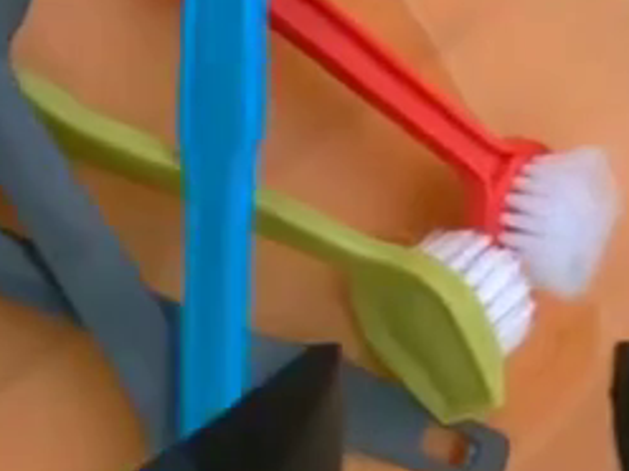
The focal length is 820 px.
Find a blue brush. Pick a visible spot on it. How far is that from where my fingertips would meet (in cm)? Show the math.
Where the fingertips would meet: pixel (486, 386), depth ≈ 11.0 cm
Blue brush: pixel (216, 110), depth ≈ 16.6 cm
Ahead = object depth - fingertip depth = 16.6 - 11.0 = 5.6 cm
Right of the fingertips ≈ -4.9 cm
Down from the fingertips ≈ -4.6 cm
Distance = sqrt(ahead^2 + right^2 + down^2) = sqrt(5.6^2 + (-4.9)^2 + (-4.6)^2) = 8.7 cm
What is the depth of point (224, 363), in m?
0.163
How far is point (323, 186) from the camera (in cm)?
21.1
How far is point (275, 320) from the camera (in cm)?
20.3
